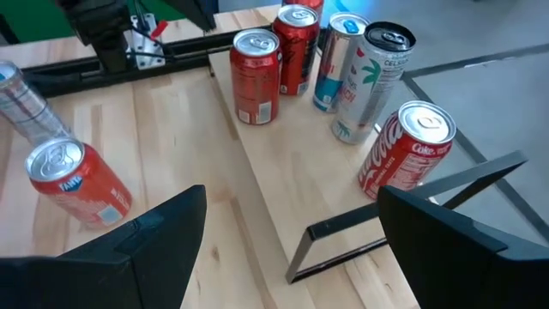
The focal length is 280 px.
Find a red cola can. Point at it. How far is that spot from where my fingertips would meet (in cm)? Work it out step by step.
Where the fingertips would meet: at (299, 199), depth: about 10.9 cm
Red cola can: at (256, 54), depth: about 31.9 cm
Ahead = object depth - fingertip depth = 31.9 - 10.9 = 21.0 cm
Right of the fingertips: about -2.9 cm
Down from the fingertips: about -13.0 cm
Distance = sqrt(ahead^2 + right^2 + down^2) = sqrt(21.0^2 + (-2.9)^2 + (-13.0)^2) = 24.9 cm
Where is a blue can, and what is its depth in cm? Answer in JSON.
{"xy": [347, 25], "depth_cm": 33.7}
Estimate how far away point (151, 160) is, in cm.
42.6
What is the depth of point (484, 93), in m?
1.751
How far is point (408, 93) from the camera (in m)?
1.730
